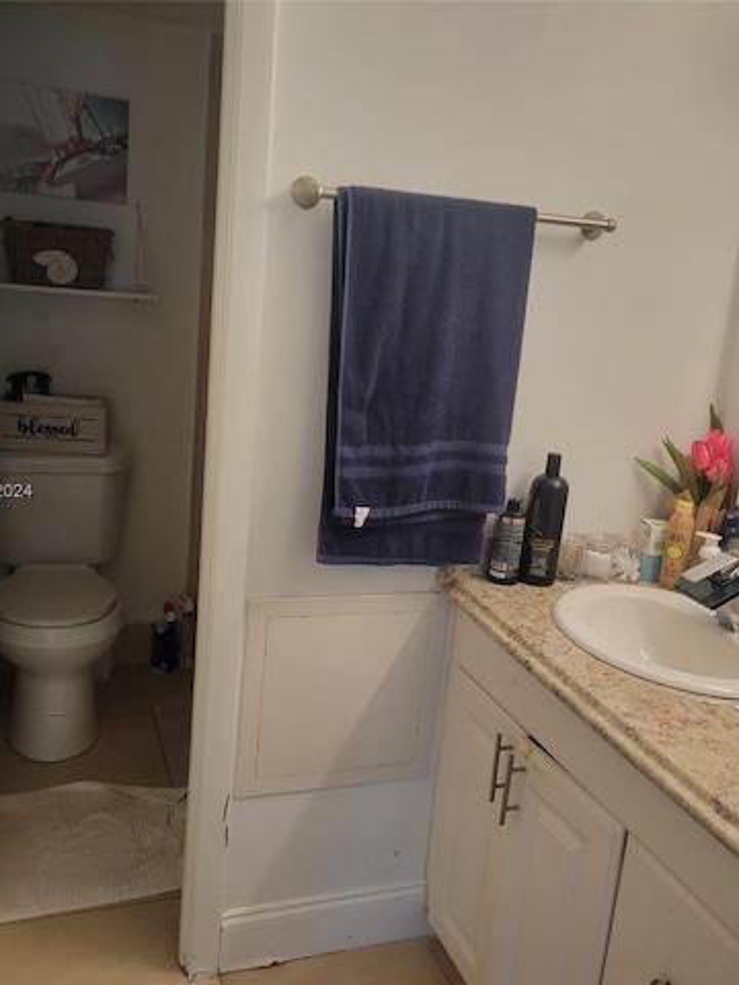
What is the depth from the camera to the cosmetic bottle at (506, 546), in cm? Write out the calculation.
Edge pixels: (513, 498), (501, 584)
True size across the line of sight ≈ 17.2 cm
Size in the image = √((513 − 501)² + (584 − 498)²) = 87 px
Focal length ≈ 920 px
Depth = focal length × true size / size in the image = 920 × 17.2 / 87 = 181.9 cm
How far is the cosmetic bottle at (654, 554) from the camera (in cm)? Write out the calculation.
Edge pixels: (654, 517), (646, 582)
True size across the line of sight ≈ 13.8 cm
Size in the image = √((654 − 646)² + (582 − 517)²) = 65 px
Depth = focal length × true size / size in the image = 920 × 13.8 / 65 = 195.3 cm
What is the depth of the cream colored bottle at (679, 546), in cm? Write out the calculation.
Edge pixels: (685, 492), (671, 588)
True size across the line of sight ≈ 19.9 cm
Size in the image = √((685 − 671)² + (588 − 492)²) = 97 px
Depth = focal length × true size / size in the image = 920 × 19.9 / 97 = 188.7 cm
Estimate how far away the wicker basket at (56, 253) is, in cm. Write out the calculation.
Edge pixels: (1, 243), (113, 256)
True size across the line of sight ≈ 33.4 cm
Size in the image = √((113 − 1)² + (256 − 243)²) = 113 px
Depth = focal length × true size / size in the image = 920 × 33.4 / 113 = 271.9 cm
